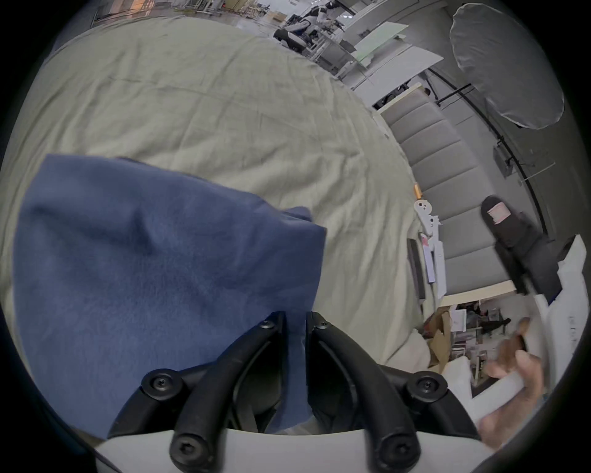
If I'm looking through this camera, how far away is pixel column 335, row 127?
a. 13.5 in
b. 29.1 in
a
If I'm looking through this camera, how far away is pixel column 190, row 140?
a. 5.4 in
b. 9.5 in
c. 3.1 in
a
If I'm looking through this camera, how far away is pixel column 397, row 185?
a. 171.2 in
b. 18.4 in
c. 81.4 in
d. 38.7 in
b
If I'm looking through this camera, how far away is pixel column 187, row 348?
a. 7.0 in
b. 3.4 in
b
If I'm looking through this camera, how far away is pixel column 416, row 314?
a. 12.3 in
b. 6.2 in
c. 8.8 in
a
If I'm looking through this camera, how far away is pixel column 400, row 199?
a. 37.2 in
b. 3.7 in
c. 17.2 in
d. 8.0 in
c
